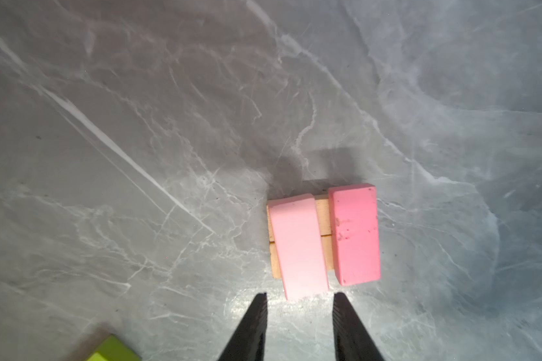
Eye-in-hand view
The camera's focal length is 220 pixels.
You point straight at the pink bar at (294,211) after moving zero centimetres left and one centimetre up.
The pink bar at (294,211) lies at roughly fourteen centimetres from the camera.
